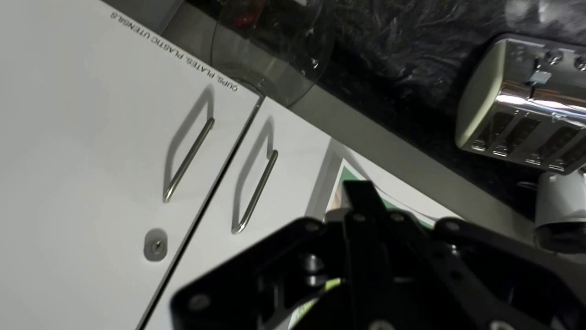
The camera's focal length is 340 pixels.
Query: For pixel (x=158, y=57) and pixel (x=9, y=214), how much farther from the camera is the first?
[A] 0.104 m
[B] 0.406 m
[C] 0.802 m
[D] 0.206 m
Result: A
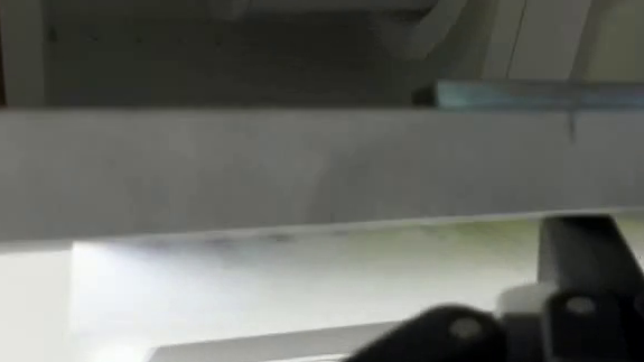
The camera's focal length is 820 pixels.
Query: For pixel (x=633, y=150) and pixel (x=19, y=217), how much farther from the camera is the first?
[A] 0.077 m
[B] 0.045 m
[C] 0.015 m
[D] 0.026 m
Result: D
